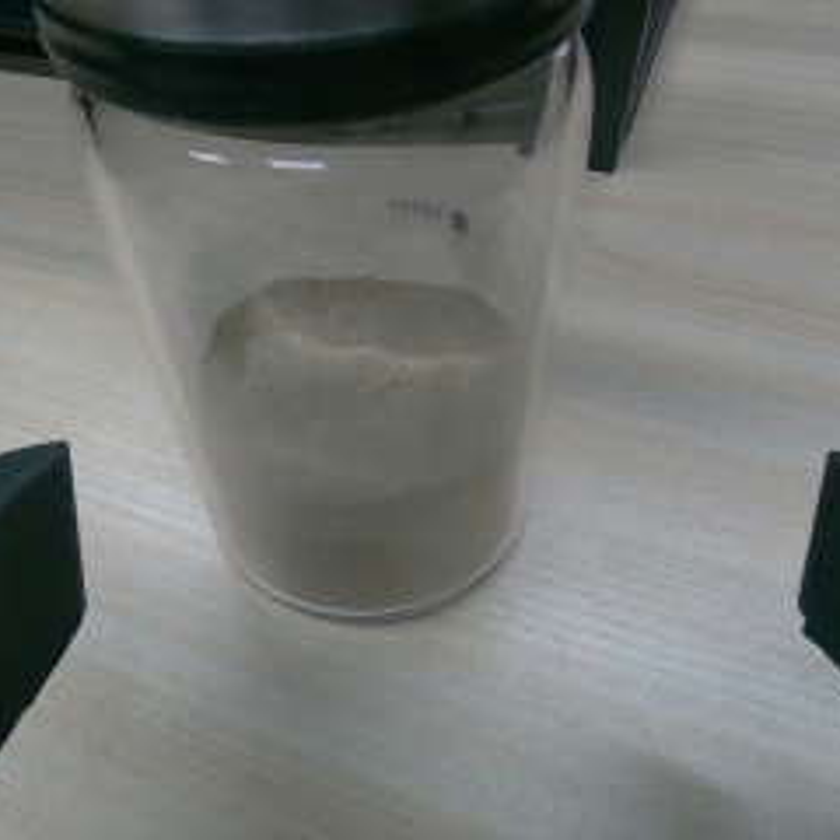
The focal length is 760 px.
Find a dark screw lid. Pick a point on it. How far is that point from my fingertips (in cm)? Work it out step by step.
Where the fingertips would meet: at (429, 464), depth ~ 11.2 cm
Dark screw lid: at (306, 43), depth ~ 6.1 cm
Forward = object depth - fingertip depth = 6.1 - 11.2 = -5.1 cm
Right of the fingertips ~ -1.4 cm
Down from the fingertips ~ -3.7 cm
Straight-line distance = sqrt(forward**2 + right**2 + down**2) = sqrt((-5.1)**2 + (-1.4)**2 + (-3.7)**2) = 6.5 cm
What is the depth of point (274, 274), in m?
0.079
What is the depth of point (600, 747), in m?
0.118
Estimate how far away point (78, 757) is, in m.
0.121
